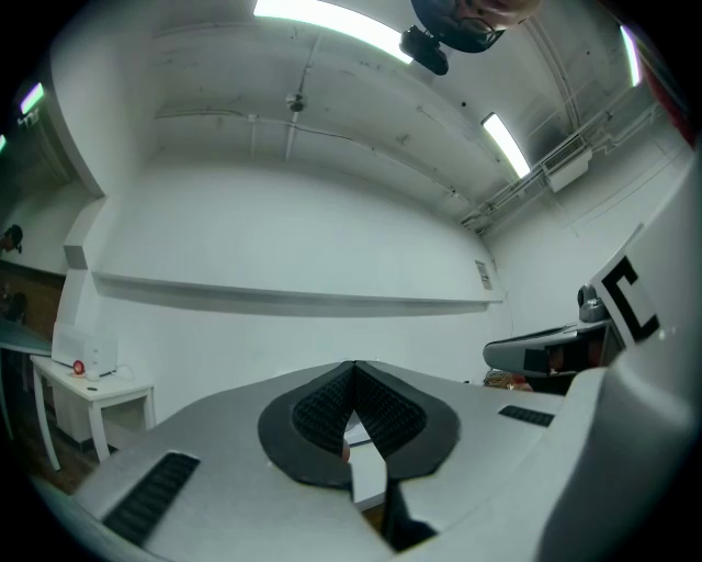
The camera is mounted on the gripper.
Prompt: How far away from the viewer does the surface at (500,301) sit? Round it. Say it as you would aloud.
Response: eight feet

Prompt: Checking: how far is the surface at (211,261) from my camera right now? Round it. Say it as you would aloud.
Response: three feet

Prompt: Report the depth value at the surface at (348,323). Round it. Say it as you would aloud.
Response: four feet

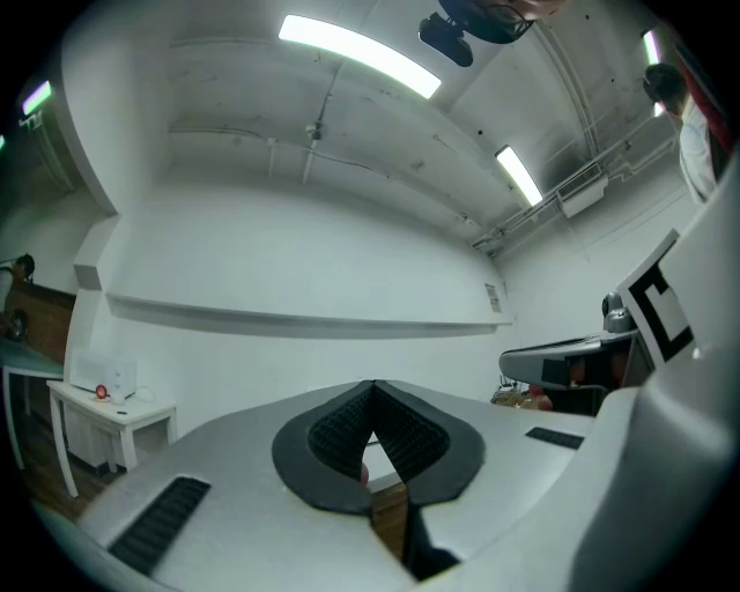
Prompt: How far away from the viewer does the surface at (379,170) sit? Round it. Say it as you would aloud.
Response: six feet

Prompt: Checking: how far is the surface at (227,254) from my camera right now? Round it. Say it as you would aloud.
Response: four feet

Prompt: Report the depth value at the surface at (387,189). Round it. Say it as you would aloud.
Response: seven feet

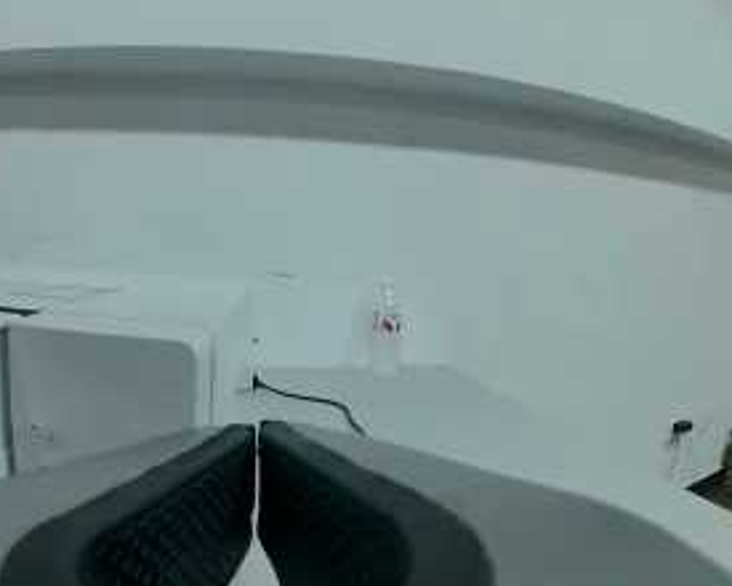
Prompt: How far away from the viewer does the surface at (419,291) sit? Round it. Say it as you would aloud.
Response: three feet

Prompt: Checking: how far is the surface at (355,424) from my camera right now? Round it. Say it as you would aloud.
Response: two feet

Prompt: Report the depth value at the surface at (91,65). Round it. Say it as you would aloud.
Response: two feet

